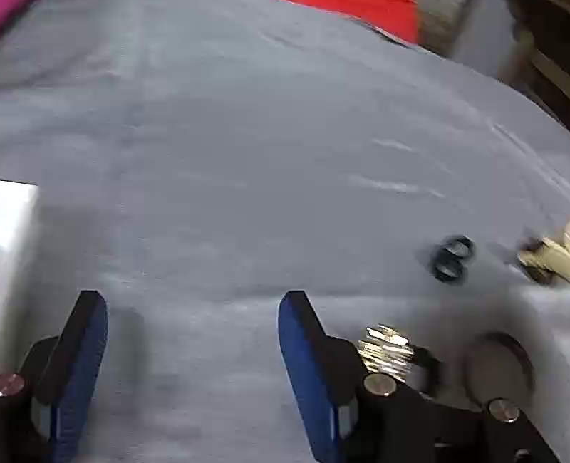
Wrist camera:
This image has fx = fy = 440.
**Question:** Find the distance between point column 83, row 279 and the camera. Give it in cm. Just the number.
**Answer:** 23.2

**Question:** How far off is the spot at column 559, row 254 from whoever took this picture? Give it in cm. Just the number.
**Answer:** 31.5

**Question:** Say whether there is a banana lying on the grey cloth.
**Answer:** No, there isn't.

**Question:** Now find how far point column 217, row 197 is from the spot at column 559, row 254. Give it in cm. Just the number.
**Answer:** 28.6

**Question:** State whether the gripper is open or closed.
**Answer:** It is open.

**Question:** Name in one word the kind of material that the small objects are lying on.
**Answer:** Cloth

